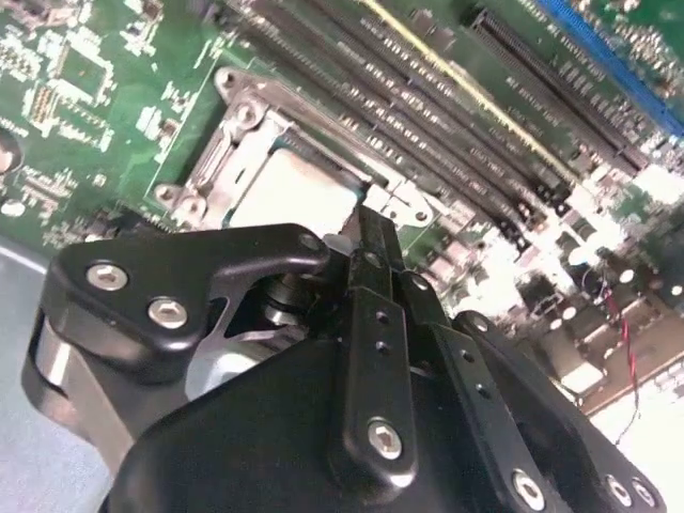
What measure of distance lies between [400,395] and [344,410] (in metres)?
0.012

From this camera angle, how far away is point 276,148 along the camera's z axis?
0.546 ft

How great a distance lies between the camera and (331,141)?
168 millimetres

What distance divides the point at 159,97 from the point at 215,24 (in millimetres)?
41

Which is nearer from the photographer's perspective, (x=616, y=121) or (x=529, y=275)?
(x=616, y=121)

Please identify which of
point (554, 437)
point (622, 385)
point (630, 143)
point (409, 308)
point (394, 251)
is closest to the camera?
point (554, 437)

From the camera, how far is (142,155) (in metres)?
0.174

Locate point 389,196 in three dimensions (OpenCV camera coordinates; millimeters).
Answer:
(20, -24, 176)

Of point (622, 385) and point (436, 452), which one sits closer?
point (436, 452)

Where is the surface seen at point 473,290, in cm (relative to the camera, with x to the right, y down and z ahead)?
(6.3, 1.7, 20.0)

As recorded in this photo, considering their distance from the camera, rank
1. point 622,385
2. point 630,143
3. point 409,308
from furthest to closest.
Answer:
point 622,385 > point 630,143 > point 409,308

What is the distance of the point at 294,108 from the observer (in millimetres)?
161

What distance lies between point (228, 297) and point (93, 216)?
5.20 inches

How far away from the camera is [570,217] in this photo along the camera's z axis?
0.540 ft

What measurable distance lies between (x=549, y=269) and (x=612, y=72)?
0.088 meters

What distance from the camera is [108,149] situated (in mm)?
173

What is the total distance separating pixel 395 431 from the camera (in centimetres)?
6.5

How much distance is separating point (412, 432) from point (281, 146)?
0.126 meters

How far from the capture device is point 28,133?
170 millimetres

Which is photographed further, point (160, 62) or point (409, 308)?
point (160, 62)

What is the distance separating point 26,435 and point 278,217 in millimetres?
120

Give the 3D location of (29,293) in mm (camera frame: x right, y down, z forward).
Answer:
(-137, 17, 185)

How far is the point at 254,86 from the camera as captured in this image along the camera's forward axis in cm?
15.7
